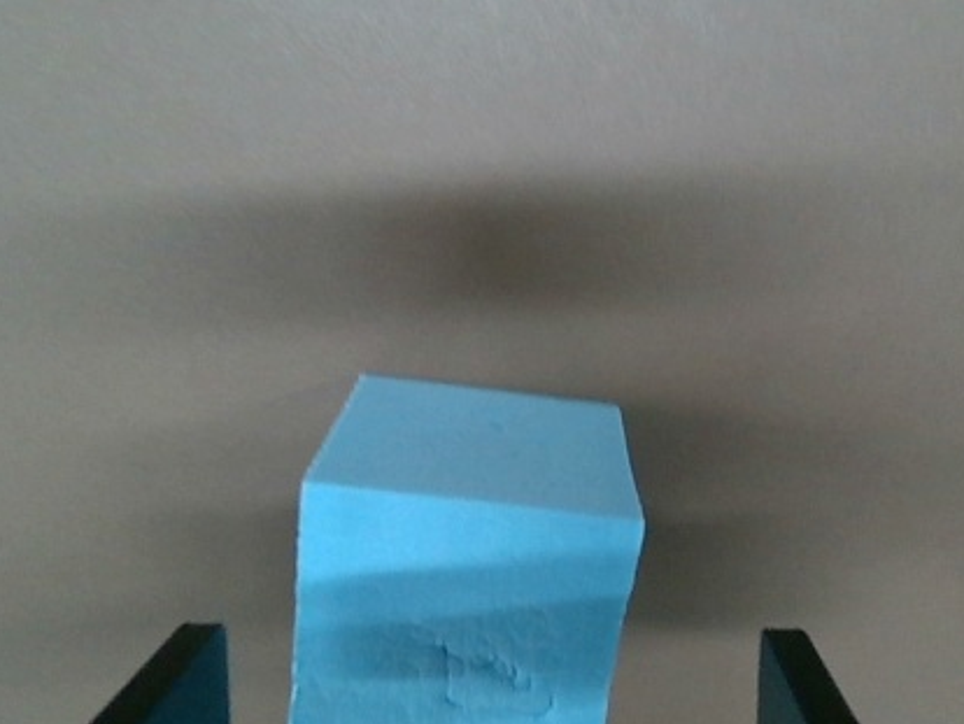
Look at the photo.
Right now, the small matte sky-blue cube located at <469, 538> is 3.0 centimeters from the gripper tips.
